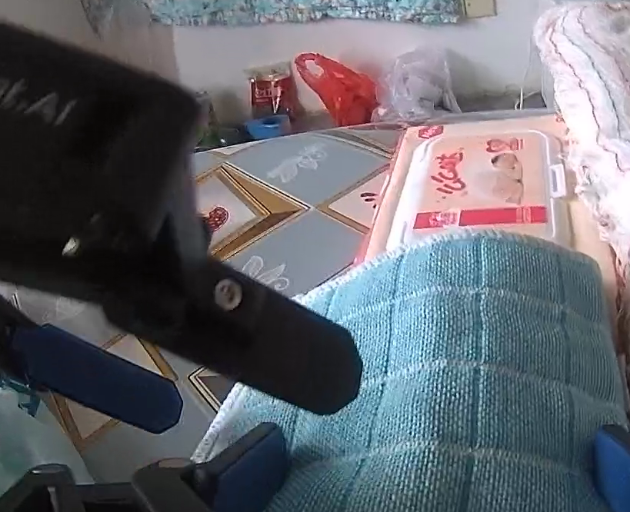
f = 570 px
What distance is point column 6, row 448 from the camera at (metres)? Approx. 0.199 m
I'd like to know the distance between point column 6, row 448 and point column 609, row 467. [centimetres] Approx. 21.3 cm
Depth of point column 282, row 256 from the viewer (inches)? Approx. 13.8 in
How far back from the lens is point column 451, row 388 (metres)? Approx. 0.138 m
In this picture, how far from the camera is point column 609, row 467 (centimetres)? Approx. 10.7 cm
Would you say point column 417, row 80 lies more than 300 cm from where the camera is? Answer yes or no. No
